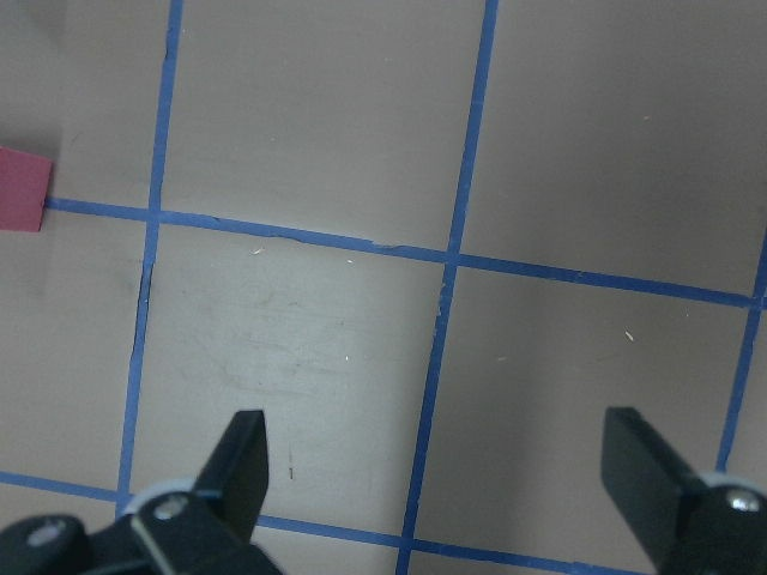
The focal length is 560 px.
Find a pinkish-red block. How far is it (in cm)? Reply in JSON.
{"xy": [25, 173], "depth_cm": 41.8}
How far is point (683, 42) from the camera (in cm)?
42.1
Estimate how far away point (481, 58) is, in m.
0.427
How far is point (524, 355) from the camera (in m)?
0.445
